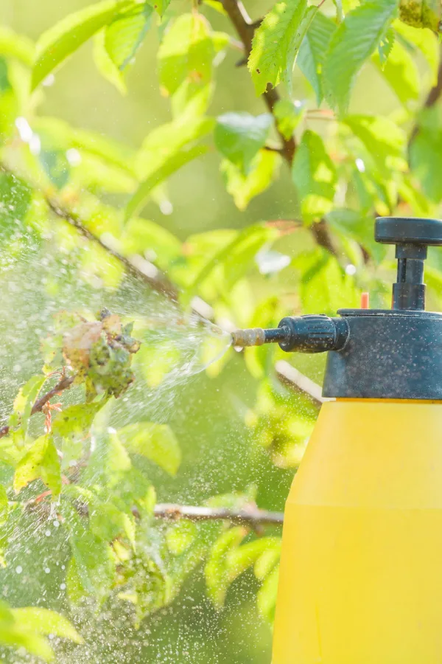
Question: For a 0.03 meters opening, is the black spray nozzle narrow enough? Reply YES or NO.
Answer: YES

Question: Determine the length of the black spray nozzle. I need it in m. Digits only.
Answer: 0.056

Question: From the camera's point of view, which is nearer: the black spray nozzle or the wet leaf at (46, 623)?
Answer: black spray nozzle

